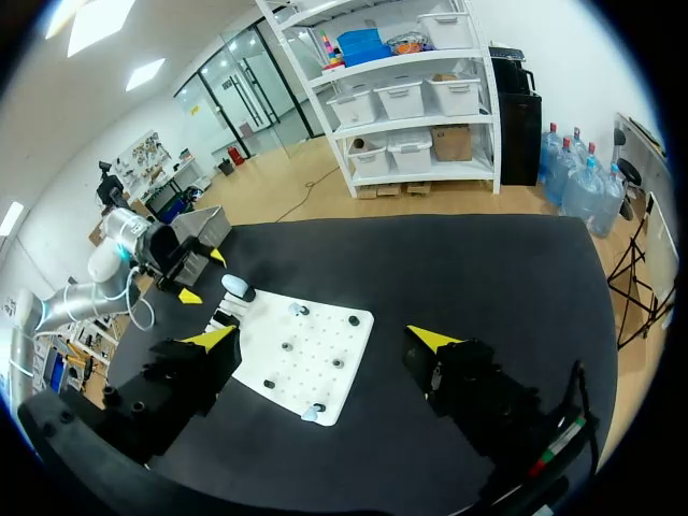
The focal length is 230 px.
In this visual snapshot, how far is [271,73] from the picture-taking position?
2.622m

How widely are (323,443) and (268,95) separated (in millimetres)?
3989

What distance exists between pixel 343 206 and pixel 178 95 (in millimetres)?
4508

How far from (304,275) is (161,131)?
4.874 meters

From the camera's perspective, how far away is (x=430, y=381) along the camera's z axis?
7.3 centimetres

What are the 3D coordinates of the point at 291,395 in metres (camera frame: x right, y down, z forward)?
(-0.049, 0.184, 0.244)

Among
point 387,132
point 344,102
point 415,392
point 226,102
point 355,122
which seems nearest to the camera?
point 415,392

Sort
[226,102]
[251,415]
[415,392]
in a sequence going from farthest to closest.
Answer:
[226,102], [251,415], [415,392]

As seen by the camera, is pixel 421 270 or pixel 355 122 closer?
pixel 421 270

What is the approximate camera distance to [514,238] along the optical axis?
26.8cm

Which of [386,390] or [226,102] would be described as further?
[226,102]

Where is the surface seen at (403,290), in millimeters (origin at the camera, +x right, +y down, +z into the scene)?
(101, 55, 298)

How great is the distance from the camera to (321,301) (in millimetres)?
339

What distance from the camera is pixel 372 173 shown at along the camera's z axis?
163.3cm

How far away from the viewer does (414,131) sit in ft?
4.600

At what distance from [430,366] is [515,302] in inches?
9.45

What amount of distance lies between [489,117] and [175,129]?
5070 millimetres

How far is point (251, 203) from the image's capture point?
2574 mm

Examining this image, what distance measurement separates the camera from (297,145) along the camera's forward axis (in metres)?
3.476

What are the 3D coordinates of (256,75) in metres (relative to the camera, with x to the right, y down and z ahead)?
(-1.161, -2.756, 2.650)

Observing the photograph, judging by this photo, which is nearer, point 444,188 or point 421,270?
point 421,270

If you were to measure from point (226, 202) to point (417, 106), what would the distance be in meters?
2.742

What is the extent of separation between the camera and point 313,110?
3.097m
